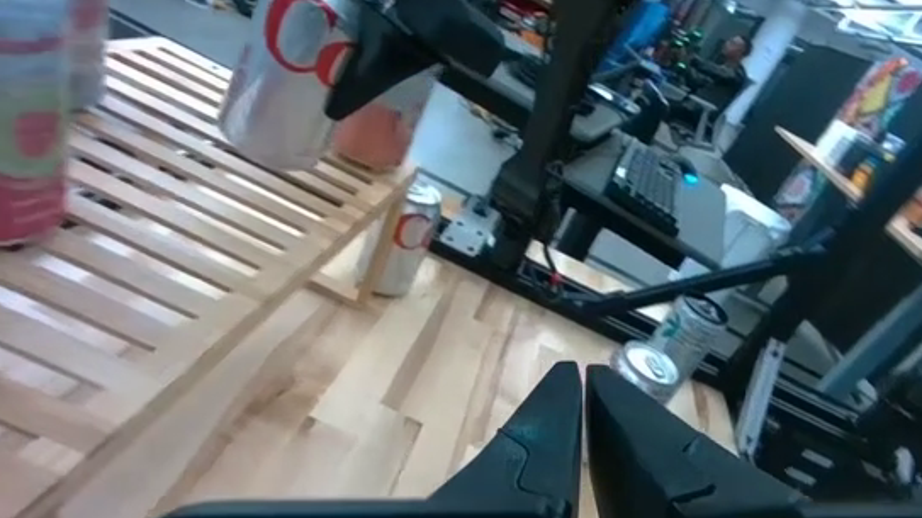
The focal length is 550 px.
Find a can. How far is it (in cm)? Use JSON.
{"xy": [277, 126], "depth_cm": 32.4}
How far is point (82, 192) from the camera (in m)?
0.288
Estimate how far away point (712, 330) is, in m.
0.555
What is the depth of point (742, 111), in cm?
444.0
